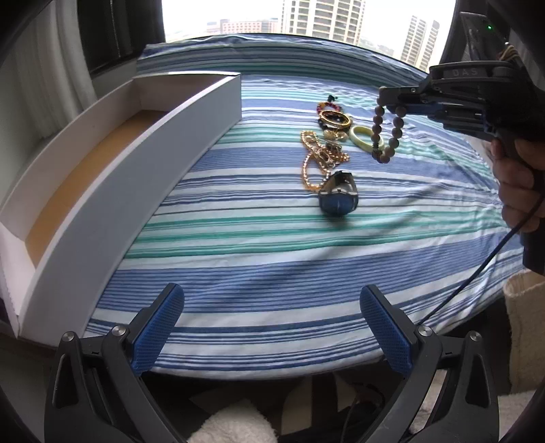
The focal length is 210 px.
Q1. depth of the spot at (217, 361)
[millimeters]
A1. 166

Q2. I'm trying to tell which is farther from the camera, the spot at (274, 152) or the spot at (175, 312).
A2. spot at (274, 152)

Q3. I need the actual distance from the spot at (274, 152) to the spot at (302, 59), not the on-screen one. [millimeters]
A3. 479

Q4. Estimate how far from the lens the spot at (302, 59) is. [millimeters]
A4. 523

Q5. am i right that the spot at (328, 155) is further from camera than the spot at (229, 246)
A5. yes

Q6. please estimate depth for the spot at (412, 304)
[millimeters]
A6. 201

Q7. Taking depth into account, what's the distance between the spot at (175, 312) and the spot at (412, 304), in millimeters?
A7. 251

